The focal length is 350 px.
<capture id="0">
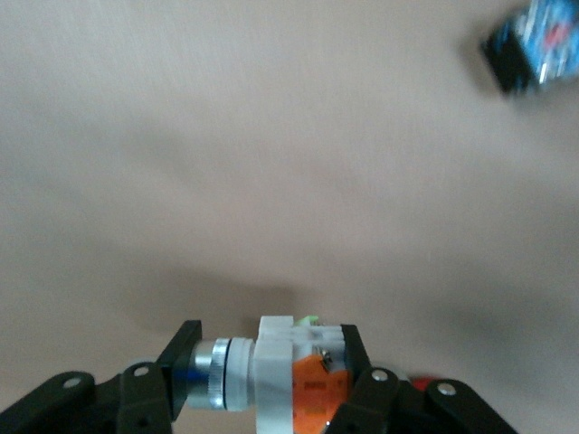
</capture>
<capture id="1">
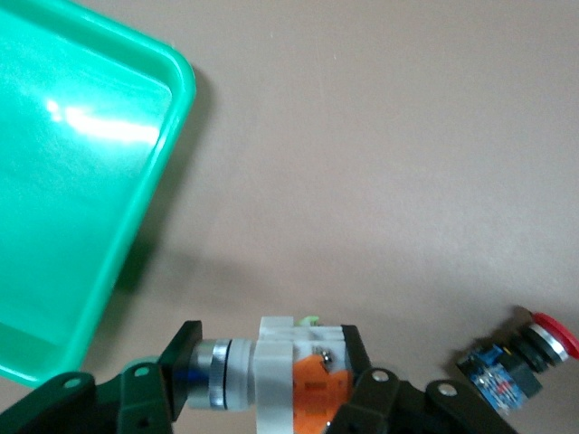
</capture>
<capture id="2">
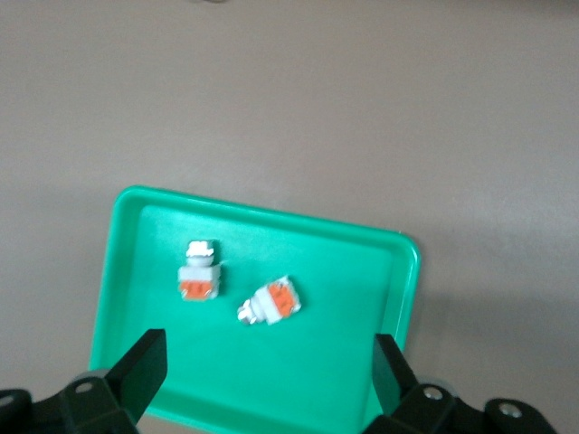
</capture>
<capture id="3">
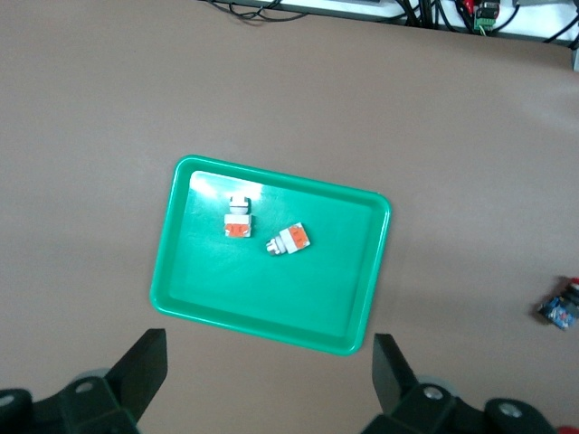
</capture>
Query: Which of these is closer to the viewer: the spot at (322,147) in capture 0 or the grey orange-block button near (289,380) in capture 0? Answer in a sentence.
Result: The closer one is the grey orange-block button near (289,380) in capture 0.
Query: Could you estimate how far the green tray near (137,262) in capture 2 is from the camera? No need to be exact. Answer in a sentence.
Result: I'd estimate 16 inches.
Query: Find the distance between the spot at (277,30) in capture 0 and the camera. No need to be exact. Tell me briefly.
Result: Roughly 7 inches from the viewpoint.
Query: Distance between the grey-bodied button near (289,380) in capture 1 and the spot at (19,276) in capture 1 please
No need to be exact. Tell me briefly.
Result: About 10 inches apart.
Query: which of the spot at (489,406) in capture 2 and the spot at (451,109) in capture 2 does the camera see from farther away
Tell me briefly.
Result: Probably the spot at (451,109) in capture 2.
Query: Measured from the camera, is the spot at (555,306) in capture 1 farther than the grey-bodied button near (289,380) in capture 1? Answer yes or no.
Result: Yes
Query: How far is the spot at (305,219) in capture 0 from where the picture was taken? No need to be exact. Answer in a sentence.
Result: The depth is 7 inches.
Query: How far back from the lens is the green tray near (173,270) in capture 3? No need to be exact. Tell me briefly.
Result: Looks like 22 inches.
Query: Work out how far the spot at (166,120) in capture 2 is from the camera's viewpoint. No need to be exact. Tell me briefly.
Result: Estimated at 16 inches.
